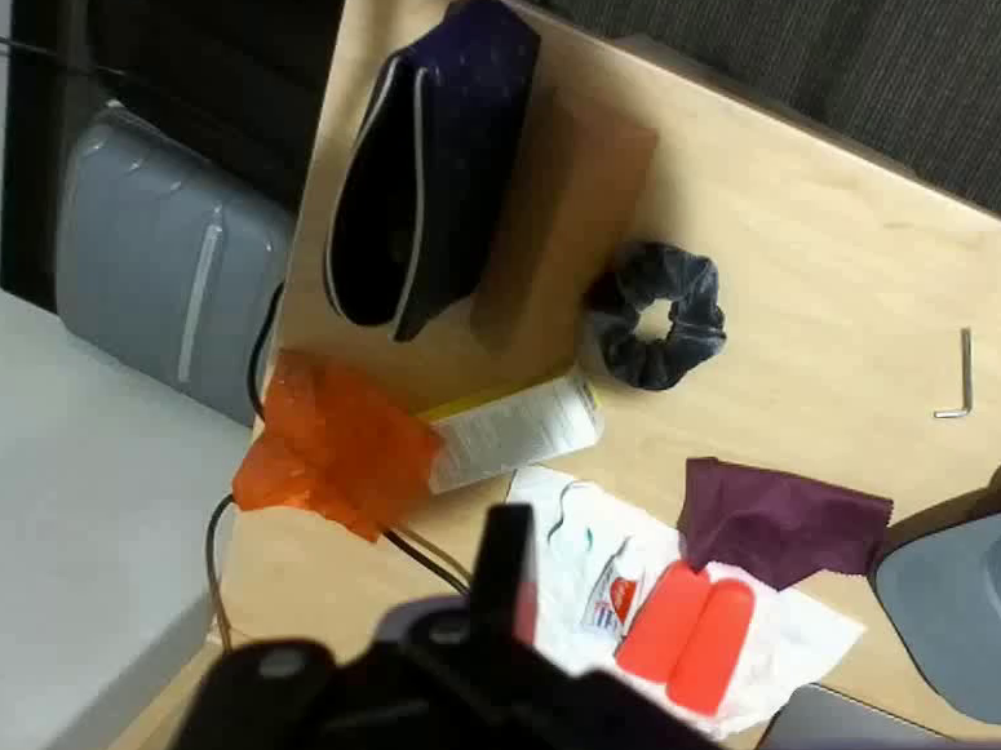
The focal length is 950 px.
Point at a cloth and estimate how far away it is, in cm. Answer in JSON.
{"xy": [778, 523], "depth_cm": 63.4}
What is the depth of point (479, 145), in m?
0.515
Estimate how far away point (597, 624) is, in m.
0.708
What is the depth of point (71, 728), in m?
1.003
